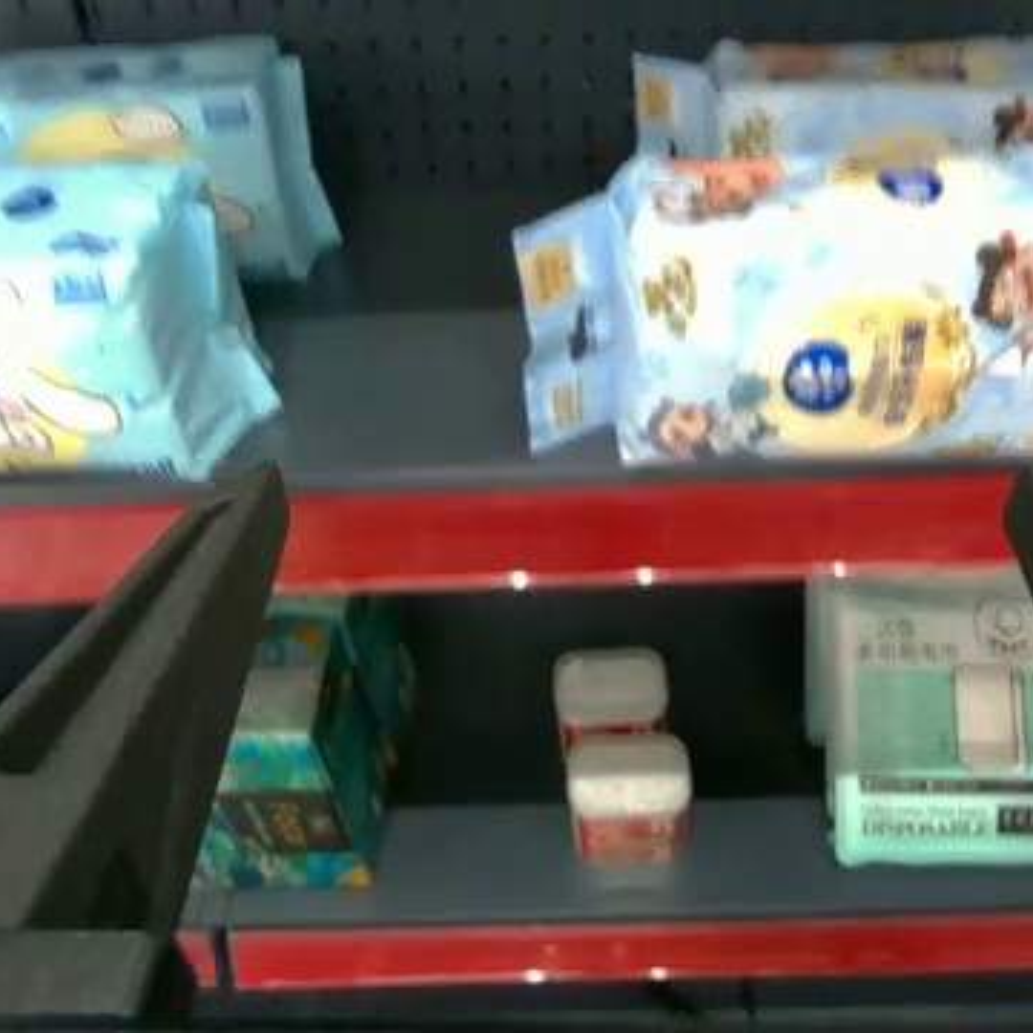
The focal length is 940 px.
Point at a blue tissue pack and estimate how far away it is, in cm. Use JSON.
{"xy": [796, 305], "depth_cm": 33.2}
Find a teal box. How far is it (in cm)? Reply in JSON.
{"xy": [299, 807], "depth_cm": 59.2}
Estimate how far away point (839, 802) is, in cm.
67.1
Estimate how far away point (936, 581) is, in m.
0.692
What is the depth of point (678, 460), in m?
0.379
